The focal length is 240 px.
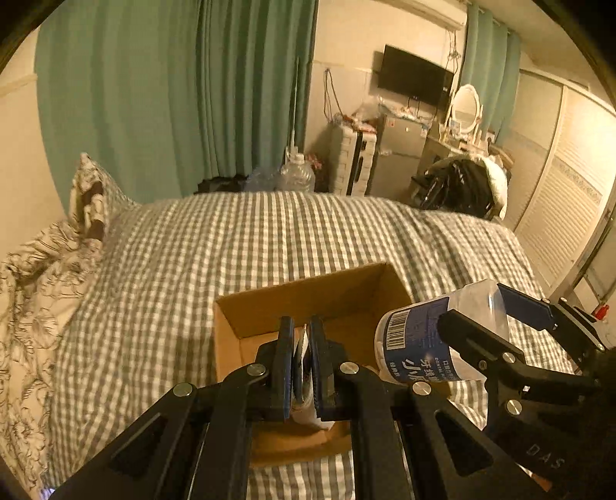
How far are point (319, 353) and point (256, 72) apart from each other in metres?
2.139

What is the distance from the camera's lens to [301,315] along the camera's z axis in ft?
1.048

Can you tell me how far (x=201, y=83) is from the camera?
1379 millimetres

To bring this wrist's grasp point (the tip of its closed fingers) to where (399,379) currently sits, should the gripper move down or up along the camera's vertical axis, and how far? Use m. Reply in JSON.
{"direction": "down", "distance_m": 0.061}

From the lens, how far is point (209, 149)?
1.820 meters

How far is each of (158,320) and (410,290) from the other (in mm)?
426

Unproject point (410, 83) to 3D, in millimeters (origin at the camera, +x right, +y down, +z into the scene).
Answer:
(963, -1546, 1422)

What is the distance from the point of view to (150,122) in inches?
35.39

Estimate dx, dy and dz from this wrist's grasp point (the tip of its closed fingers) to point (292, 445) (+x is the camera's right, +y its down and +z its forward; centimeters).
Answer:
(-0.8, 18.8, 9.7)

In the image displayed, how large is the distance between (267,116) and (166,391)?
6.806ft

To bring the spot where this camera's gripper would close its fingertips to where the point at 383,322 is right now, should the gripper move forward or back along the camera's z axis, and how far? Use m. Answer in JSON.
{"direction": "forward", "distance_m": 0.055}

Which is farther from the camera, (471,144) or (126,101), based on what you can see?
(471,144)

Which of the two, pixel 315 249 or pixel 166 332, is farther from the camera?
pixel 315 249

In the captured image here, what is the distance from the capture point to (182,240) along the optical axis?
43.2 cm

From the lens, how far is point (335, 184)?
1.737 metres

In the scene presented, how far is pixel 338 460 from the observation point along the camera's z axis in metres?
0.213

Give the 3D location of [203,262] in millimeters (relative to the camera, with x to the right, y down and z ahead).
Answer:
(-170, -1, 399)

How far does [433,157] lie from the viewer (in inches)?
65.47

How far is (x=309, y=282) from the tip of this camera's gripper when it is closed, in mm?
140

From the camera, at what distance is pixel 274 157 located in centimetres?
201.7

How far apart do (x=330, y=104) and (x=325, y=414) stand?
2122mm

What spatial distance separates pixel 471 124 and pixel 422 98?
620 mm

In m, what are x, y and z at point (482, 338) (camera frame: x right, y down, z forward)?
(0.085, 0.035, 0.080)

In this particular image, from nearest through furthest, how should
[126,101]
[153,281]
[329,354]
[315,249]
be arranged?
1. [329,354]
2. [153,281]
3. [315,249]
4. [126,101]

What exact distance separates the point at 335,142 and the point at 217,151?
104.9 centimetres

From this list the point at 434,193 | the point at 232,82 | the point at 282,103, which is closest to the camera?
the point at 434,193
